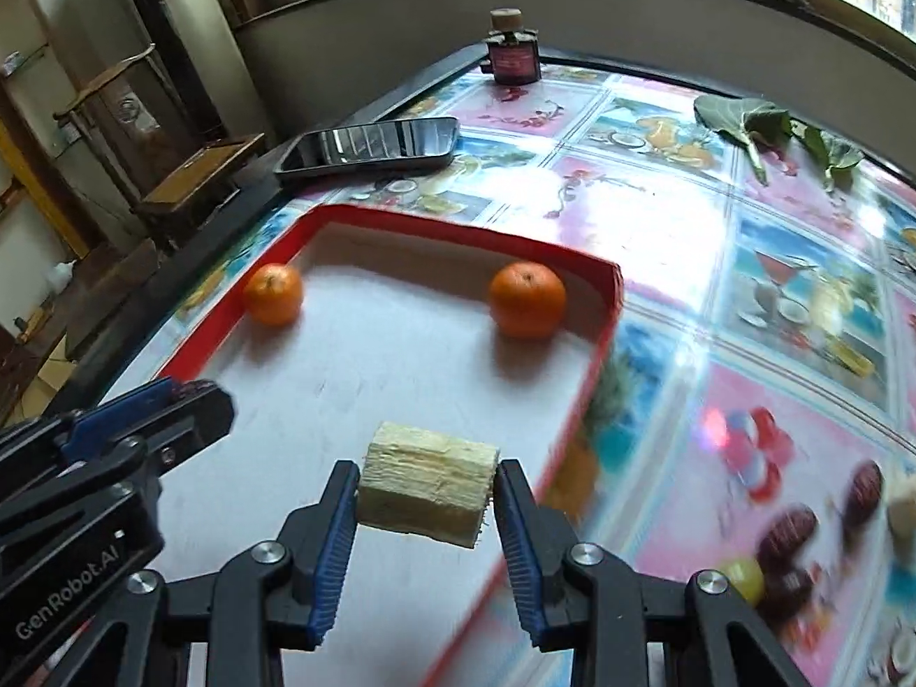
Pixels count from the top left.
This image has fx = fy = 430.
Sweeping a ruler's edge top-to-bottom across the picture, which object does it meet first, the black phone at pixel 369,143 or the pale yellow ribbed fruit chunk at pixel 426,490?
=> The black phone
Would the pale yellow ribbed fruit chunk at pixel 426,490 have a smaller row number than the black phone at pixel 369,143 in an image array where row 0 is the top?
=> No
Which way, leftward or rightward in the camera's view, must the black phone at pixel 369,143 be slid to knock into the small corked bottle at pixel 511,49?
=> Rightward
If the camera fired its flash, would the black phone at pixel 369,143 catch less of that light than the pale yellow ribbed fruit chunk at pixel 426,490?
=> Yes
